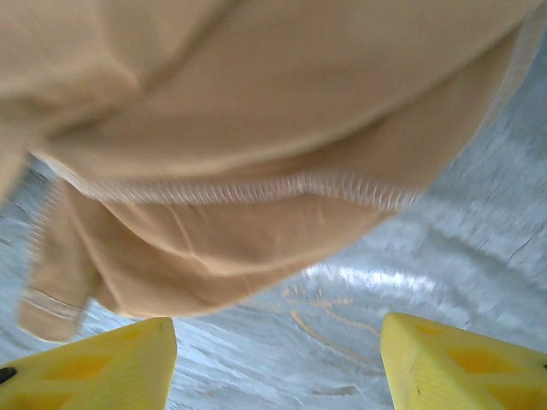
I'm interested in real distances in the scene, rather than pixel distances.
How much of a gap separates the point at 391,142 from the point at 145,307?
0.411 feet

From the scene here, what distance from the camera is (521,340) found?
5.12 inches

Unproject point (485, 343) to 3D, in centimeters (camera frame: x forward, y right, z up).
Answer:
(7.1, 4.5, -3.0)

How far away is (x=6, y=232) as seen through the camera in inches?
8.00

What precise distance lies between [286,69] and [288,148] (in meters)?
0.027

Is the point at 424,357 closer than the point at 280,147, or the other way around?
the point at 424,357

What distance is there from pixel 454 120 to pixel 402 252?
53 millimetres

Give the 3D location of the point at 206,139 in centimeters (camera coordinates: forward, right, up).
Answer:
(12.5, -2.5, 2.5)

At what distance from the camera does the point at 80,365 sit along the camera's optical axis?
70mm

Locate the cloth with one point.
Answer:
[257, 128]

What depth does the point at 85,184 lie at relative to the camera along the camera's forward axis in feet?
0.439

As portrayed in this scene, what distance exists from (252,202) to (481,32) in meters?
0.093

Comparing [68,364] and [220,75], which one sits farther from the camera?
[220,75]

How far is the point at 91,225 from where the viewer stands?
14.2 centimetres

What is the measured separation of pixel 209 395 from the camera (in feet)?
0.652

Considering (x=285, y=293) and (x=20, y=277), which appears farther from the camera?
(x=20, y=277)

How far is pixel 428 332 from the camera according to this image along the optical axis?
0.252 feet

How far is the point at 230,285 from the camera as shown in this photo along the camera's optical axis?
0.156 m
